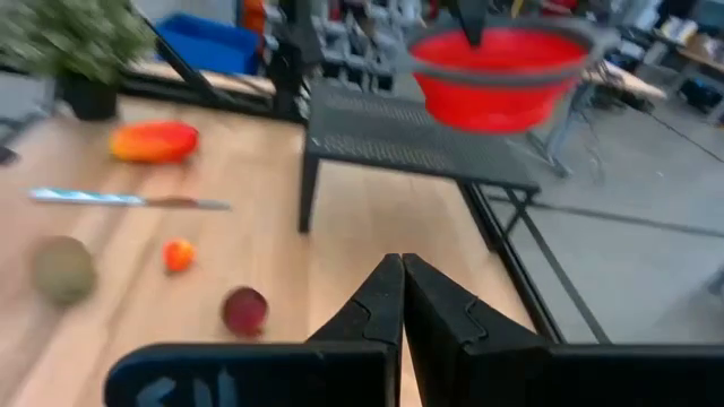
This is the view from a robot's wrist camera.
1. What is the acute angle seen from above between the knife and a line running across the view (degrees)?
13°
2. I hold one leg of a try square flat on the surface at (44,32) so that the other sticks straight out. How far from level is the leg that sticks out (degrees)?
28°
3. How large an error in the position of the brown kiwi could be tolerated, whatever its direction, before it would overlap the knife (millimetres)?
106 mm
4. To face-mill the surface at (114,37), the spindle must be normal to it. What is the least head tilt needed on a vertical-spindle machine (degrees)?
87°
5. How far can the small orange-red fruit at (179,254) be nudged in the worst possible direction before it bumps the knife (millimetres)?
89 mm
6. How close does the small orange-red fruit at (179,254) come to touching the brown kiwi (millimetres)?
63 mm
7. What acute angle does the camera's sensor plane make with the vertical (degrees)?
37°
